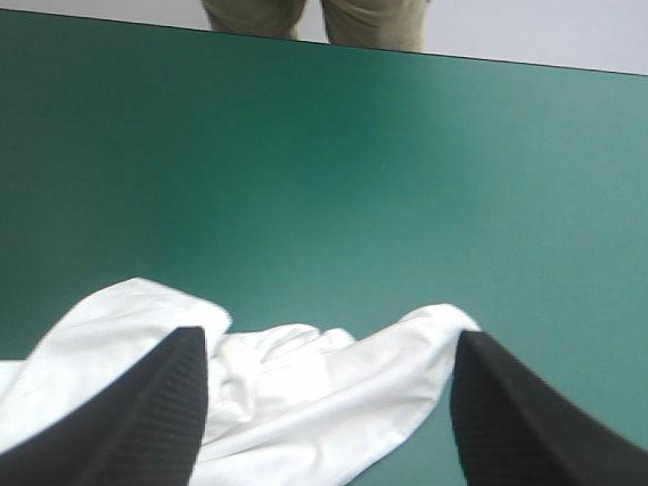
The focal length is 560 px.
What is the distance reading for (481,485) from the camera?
0.105 meters

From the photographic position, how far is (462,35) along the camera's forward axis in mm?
1555

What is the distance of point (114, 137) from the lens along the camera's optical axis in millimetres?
523

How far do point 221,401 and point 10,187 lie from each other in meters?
0.276

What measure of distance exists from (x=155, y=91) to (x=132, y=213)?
0.451 ft

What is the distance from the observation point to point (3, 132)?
1.734 ft

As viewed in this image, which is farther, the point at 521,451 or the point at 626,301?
the point at 626,301

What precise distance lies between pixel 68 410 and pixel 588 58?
154.2 cm

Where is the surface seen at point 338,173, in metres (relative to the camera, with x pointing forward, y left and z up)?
(0.499, -0.013, 0.062)

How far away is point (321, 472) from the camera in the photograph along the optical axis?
385mm

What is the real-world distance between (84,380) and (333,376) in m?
0.182

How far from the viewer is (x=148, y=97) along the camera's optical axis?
0.544 m

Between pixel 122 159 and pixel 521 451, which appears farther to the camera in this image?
pixel 122 159

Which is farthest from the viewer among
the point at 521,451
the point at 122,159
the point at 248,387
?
the point at 122,159

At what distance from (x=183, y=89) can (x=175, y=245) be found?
172 mm

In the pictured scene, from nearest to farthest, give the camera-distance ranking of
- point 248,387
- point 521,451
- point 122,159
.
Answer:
point 521,451, point 248,387, point 122,159

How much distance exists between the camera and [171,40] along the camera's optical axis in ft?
1.899

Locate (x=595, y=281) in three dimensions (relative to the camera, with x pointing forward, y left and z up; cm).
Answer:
(44.7, -21.3, -3.0)

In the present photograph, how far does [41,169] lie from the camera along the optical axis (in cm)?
50.9

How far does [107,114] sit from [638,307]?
19.26 inches

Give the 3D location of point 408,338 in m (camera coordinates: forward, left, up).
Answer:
(0.396, -0.059, -0.067)

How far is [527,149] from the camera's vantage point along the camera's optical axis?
1.654ft
